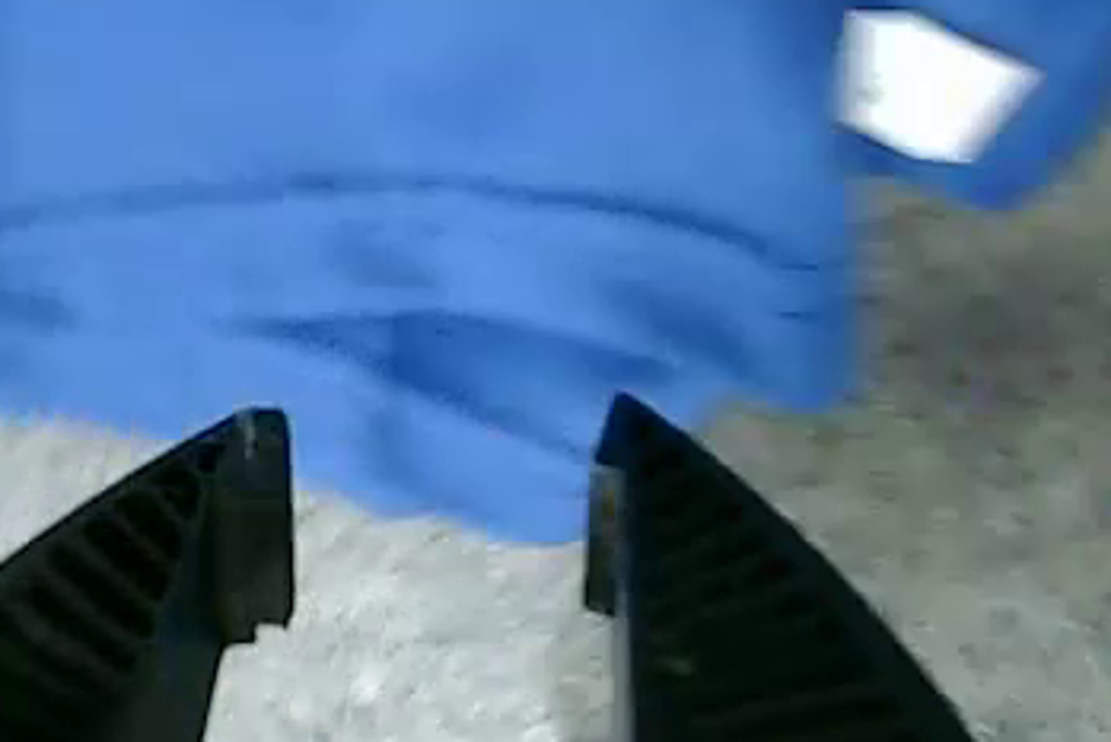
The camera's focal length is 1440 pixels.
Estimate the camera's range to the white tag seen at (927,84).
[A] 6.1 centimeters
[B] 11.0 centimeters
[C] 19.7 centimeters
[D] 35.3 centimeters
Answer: C
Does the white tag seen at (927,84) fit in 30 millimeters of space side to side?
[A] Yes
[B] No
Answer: A
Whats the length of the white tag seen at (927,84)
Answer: 2.5 centimeters
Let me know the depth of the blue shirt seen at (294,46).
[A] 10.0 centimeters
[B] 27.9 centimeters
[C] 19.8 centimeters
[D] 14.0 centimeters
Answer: C
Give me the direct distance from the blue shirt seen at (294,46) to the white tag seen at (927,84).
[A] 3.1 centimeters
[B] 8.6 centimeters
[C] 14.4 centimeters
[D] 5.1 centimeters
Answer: B
